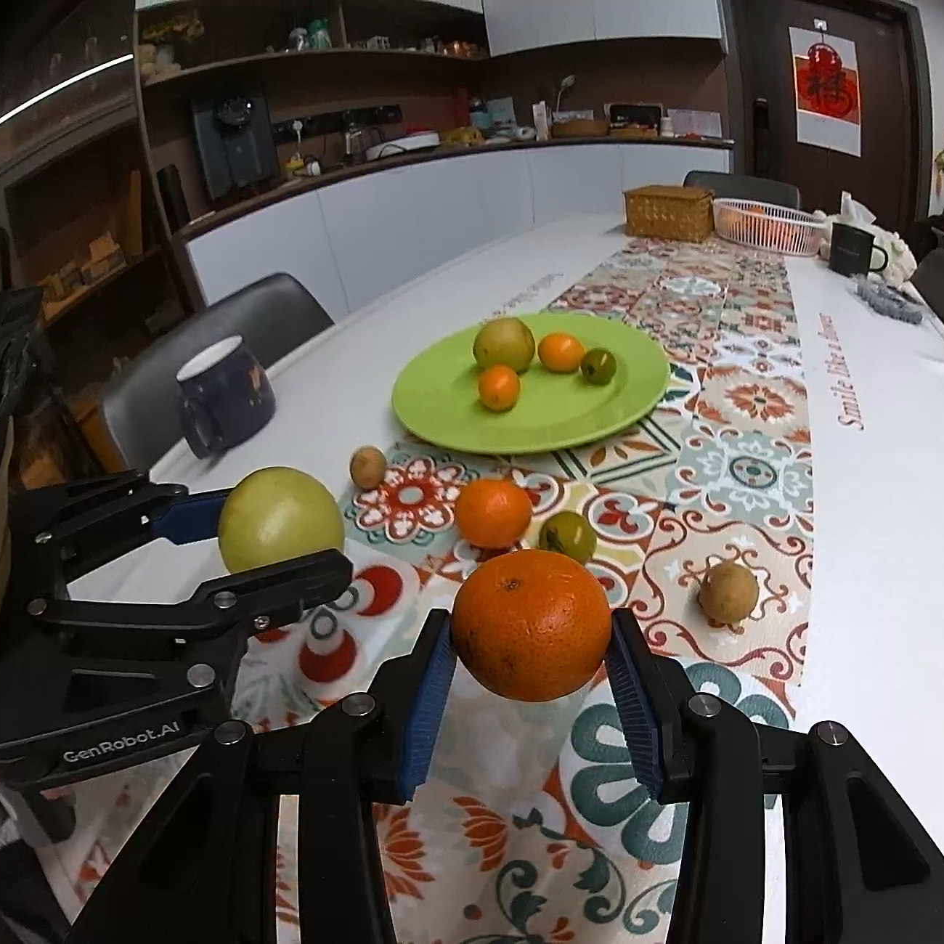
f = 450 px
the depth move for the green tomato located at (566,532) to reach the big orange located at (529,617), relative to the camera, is closer
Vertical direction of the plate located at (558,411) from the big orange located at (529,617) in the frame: up
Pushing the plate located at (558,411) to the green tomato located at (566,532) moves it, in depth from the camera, closer
